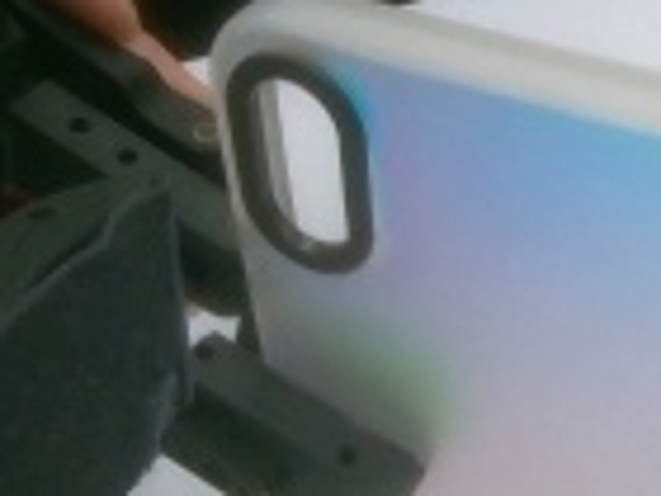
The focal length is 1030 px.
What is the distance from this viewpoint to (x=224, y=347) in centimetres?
16.6

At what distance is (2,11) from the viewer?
19.5 centimetres

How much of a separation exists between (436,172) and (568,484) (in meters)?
0.054

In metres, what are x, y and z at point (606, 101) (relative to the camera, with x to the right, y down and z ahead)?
(0.029, -0.015, 0.104)

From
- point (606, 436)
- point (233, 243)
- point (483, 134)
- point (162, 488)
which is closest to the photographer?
point (483, 134)

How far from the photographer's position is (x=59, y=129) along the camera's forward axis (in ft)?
0.623

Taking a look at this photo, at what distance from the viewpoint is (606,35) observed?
18.55 inches

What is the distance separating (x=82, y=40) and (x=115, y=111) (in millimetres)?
15

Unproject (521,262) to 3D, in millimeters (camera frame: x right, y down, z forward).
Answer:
(23, 2, 123)

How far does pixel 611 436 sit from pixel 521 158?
0.045m

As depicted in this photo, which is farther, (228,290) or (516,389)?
(228,290)

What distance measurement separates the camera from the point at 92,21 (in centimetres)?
19.8

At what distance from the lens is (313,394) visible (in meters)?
0.164

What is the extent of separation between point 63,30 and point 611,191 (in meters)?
0.121

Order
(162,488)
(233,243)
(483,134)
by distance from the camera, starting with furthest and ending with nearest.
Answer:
(162,488), (233,243), (483,134)

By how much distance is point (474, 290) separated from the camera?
130 mm

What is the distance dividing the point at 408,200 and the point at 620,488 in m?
0.052

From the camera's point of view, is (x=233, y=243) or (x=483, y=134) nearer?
(x=483, y=134)

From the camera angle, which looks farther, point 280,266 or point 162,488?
point 162,488

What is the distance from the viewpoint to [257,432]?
162 millimetres

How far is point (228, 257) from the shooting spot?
18.9cm

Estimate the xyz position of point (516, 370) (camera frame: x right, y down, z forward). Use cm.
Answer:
(2.5, 1.6, 13.6)
